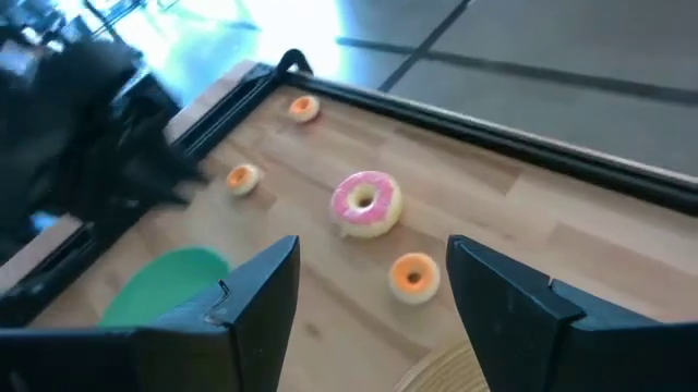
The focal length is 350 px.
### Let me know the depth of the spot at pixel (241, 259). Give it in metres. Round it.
Approx. 0.44 metres

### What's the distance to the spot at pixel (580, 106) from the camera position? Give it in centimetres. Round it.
Approx. 148 centimetres

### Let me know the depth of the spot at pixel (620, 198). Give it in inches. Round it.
Approx. 13 inches

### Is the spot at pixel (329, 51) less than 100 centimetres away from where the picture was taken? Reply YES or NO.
NO

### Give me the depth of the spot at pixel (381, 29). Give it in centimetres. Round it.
Approx. 238 centimetres

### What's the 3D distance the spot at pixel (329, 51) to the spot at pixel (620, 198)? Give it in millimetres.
Approx. 2346 millimetres

